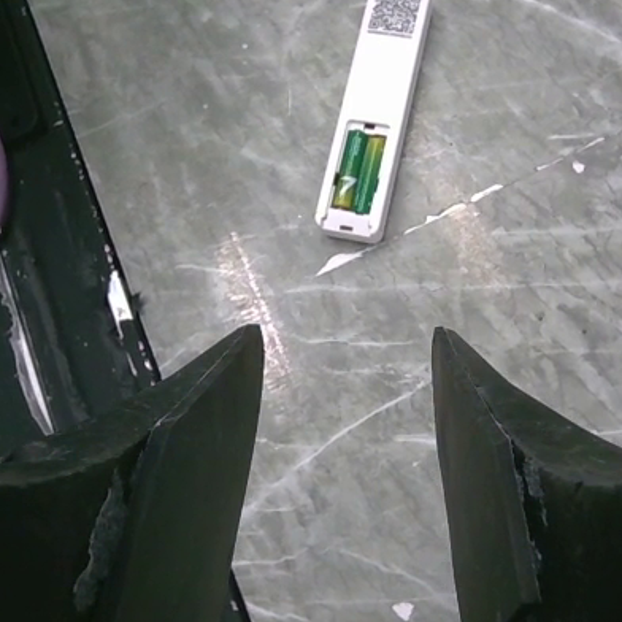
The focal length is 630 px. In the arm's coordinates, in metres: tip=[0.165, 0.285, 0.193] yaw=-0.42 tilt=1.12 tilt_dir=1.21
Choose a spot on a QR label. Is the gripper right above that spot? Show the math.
QR label: pixel (395, 8)
Spot straight below the gripper: (408, 386)
Offset right in the picture ≈ -0.002 m
Offset up in the picture ≈ 0.205 m
Picture right, in the arm's axes = (cos(yaw), sin(yaw)) = (cos(-0.42), sin(-0.42)) = (0.913, -0.408)
Picture up, in the arm's axes = (-sin(yaw), cos(yaw)) = (0.408, 0.913)
Move = offset right · picture right + offset up · picture up = -0.002 · (0.913, -0.408) + 0.205 · (0.408, 0.913) = (0.082, 0.188) m
Goal = tip + move = (0.165, 0.285) + (0.082, 0.188) = (0.247, 0.473) m
Length of the move = √(0.082² + 0.188²) = 0.205 m
Lined up (within 0.02 m)? 0.205 ≥ 0.02, so no
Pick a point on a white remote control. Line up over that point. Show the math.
White remote control: pixel (360, 175)
Spot straight below the gripper: (408, 386)
Offset right in the picture ≈ -0.022 m
Offset up in the picture ≈ 0.108 m
Picture right, in the arm's axes = (cos(yaw), sin(yaw)) = (cos(-0.42), sin(-0.42)) = (0.913, -0.408)
Picture up, in the arm's axes = (-sin(yaw), cos(yaw)) = (0.408, 0.913)
Move = offset right · picture right + offset up · picture up = -0.022 · (0.913, -0.408) + 0.108 · (0.408, 0.913) = (0.024, 0.108) m
Goal = tip + move = (0.165, 0.285) + (0.024, 0.108) = (0.189, 0.393) m
Length of the move = √(0.024² + 0.108²) = 0.111 m
Already lined up (within 0.02 m)? 0.111 ≥ 0.02, so no
